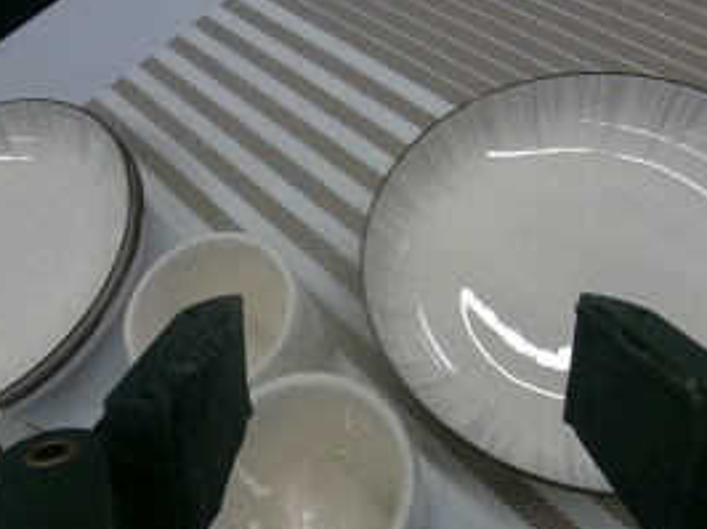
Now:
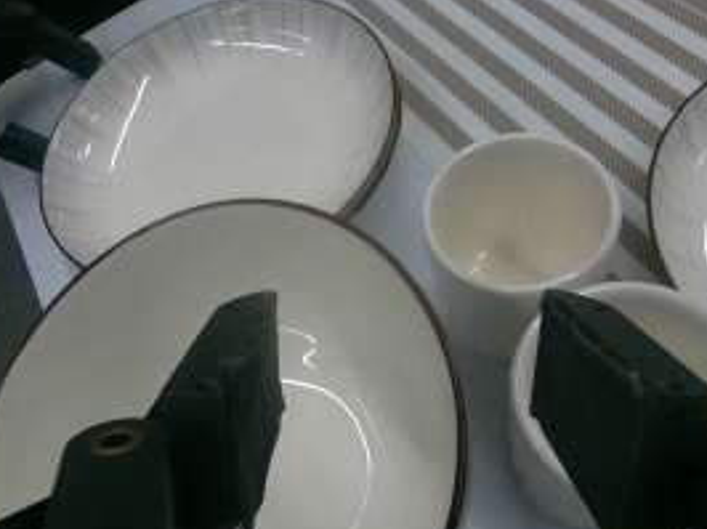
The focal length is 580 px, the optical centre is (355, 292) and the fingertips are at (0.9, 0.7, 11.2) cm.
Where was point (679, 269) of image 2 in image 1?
[391, 327]
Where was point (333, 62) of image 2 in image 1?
[86, 164]
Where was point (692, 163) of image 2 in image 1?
[410, 219]
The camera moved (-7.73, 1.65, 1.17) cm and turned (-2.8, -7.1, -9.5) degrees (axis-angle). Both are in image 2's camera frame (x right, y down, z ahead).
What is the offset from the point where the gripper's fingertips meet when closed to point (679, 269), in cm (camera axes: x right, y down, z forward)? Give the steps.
Same point in image 1: (391, 327)
Lens distortion: small
Corrected for the turn = (391, 327) rotated by (2.8, 7.1, 9.5) degrees = (460, 311)
Disparity in x = 460 − 679 = -219 px
Pixels from centre = 460 − 355 = 105 px
Depth = (focal length × move right − pixels from centre × move ahead) ÷ disparity = (580 × (-7.73) − 105 × 1.17) ÷ (-219) = (-4483.4 − 122.85) ÷ (-219) = -4606.25 ÷ (-219) = 21.0 cm
Right of the camera = (x − centre x) × depth ÷ focal length = (679 − 355) × 21.0 ÷ 580 = 11.7 cm
Down from the camera = (y − centre y) × depth ÷ focal length = (269 − 292) × 21.0 ÷ 580 = -0.8 cm
Offset = (right, down, depth) − fingertips = (11.7, -0.8, 21.0) − (0.9, 0.7, 11.2) = (10.8, -1.5, 9.8) cm
Between the fingers? no
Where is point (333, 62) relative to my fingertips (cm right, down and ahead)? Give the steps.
Same point in image 1: (86, 164)
Lens distortion: small
Corrected for the turn = (86, 164) rotated by (2.8, 7.1, 9.5) degrees = (192, 105)
Disparity in x = 192 − 333 = -141 px
Pixels from centre = 192 − 355 = -163 px
Depth = (focal length × move right − pixels from centre × move ahead) ÷ disparity = (580 × (-7.73) − (-163) × 1.17) ÷ (-141) = (-4483.4 − (-190.71)) ÷ (-141) = -4292.69 ÷ (-141) = 30.4 cm
Right of the camera = (x − centre x) × depth ÷ focal length = (333 − 355) × 30.4 ÷ 580 = -1.2 cm
Down from the camera = (y − centre y) × depth ÷ focal length = (62 − 292) × 30.4 ÷ 580 = -12.1 cm
Offset = (right, down, depth) − fingertips = (-1.2, -12.1, 30.4) − (0.9, 0.7, 11.2) = (-2.1, -12.8, 19.2) cm
Between the fingers? no
